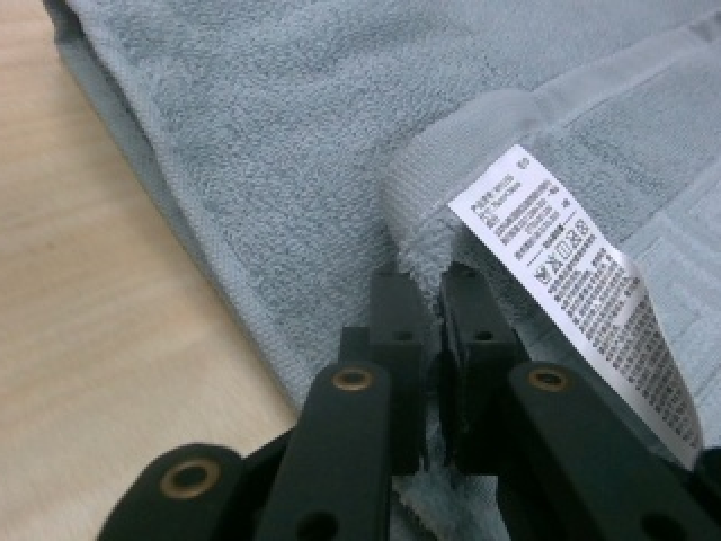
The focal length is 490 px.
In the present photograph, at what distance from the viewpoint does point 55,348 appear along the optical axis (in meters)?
0.099

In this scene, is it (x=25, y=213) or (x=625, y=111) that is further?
(x=625, y=111)

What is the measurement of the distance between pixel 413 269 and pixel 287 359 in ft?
0.111

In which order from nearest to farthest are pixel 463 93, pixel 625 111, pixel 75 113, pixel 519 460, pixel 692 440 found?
pixel 519 460, pixel 692 440, pixel 75 113, pixel 463 93, pixel 625 111

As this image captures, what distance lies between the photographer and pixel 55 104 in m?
0.128

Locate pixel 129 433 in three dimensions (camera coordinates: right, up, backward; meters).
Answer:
(-0.044, -0.031, -0.094)

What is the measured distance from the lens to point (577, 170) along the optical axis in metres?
0.178

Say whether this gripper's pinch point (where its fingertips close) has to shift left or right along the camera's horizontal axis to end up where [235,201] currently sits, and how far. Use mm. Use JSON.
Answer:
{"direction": "left", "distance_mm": 40}

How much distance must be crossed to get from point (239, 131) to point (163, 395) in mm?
63

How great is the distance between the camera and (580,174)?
17.8cm

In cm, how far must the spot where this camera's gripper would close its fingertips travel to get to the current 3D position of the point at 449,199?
2.6

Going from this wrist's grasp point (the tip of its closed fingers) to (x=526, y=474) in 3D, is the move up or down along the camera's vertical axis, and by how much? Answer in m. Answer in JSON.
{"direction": "down", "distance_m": 0.021}

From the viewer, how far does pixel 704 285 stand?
16.4 cm

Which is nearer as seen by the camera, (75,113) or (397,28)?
(75,113)

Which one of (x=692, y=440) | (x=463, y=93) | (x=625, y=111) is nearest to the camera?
(x=692, y=440)

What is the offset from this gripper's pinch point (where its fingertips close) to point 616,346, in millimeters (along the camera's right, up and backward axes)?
(48, -10, -1)

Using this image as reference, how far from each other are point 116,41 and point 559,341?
129 millimetres

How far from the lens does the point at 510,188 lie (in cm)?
13.0

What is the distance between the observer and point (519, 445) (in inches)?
2.55

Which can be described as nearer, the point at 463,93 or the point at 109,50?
the point at 109,50

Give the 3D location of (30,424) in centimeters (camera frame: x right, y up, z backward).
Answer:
(-6.1, -2.8, -9.1)

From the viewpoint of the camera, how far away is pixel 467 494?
84 mm

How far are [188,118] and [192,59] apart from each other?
2.2 centimetres

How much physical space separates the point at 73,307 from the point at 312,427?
0.069 metres

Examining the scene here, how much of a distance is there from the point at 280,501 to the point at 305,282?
2.05 inches

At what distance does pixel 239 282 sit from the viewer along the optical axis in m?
0.094

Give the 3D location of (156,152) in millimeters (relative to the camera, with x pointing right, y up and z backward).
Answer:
(-42, 24, -102)
